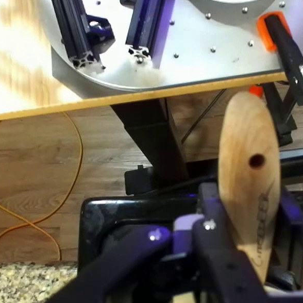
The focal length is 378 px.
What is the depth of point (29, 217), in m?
1.31
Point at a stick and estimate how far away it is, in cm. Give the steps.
Pixel: (249, 145)
Edges: (218, 187), (280, 187)
Span in pixels = 280 - 218 = 62 px
True span ≈ 2.4 cm
Depth = focal length × true span / span in pixels = 378 × 2.4 / 62 = 14.6 cm
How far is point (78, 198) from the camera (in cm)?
131.2
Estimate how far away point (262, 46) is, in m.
0.40
